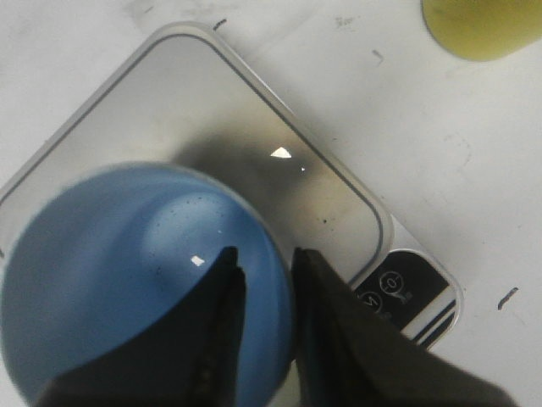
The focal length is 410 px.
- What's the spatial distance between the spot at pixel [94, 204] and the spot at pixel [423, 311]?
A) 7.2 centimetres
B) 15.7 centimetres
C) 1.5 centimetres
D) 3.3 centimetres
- B) 15.7 centimetres
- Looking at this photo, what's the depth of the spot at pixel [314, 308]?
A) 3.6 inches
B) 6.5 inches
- A) 3.6 inches
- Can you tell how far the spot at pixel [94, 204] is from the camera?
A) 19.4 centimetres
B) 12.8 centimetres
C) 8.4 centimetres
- B) 12.8 centimetres
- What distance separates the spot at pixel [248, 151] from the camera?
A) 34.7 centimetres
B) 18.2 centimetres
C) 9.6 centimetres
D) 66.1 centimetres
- B) 18.2 centimetres
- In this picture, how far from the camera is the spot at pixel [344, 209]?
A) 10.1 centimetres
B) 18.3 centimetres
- B) 18.3 centimetres
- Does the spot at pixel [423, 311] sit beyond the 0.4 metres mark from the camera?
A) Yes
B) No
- B) No
